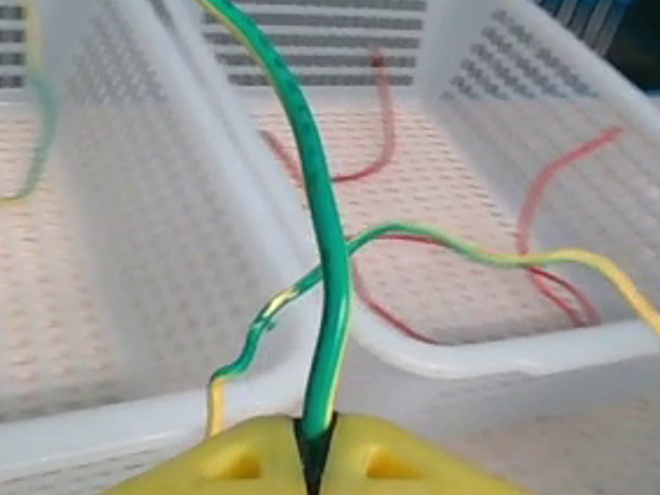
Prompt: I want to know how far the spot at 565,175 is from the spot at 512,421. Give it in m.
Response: 0.175 meters

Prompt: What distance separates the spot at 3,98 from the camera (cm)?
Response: 52.5 centimeters

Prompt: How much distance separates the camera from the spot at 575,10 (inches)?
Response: 28.5 inches

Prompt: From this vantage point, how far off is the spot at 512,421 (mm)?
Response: 452 millimeters

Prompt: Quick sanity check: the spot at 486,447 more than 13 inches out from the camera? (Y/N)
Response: Y

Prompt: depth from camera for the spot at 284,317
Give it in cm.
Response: 32.3 centimeters

